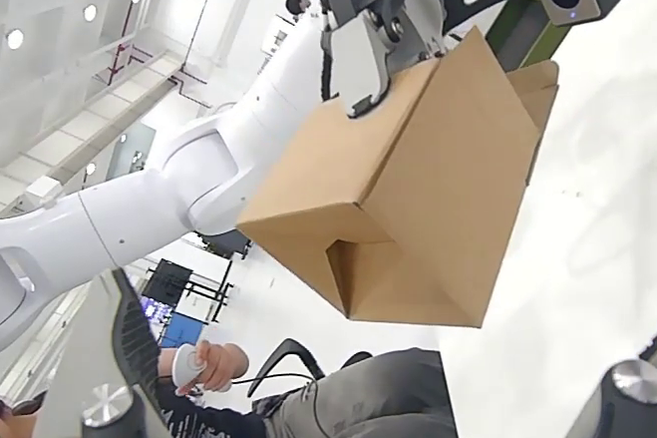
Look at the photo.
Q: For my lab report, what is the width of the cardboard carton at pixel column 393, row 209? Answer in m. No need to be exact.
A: about 0.11 m
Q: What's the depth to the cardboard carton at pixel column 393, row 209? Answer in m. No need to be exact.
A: about 0.17 m
